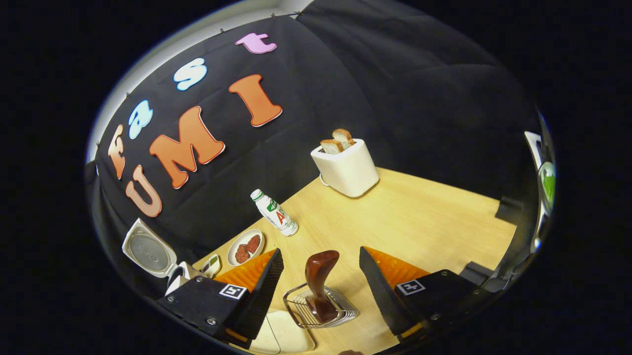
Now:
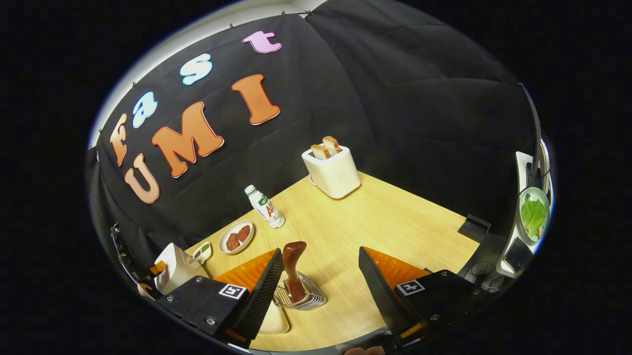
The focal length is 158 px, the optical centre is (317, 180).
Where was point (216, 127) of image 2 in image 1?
[216, 132]
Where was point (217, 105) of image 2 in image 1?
[215, 108]
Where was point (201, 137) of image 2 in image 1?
[200, 143]
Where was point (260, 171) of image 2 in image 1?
[267, 175]
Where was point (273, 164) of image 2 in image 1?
[280, 167]
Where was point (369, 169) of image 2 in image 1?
[384, 163]
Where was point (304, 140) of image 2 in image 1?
[310, 139]
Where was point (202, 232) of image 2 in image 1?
[210, 244]
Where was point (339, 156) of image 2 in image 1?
[353, 149]
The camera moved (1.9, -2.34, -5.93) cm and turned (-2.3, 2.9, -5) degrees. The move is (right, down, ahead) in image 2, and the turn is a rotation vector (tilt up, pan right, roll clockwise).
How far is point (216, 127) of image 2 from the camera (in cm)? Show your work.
Match in image 1: (216, 132)
Lens distortion: too large to triangulate
Estimated depth ≈ 59.7 cm
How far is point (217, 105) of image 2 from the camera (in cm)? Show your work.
Match in image 1: (215, 108)
Lens distortion: too large to triangulate
Estimated depth ≈ 55.5 cm
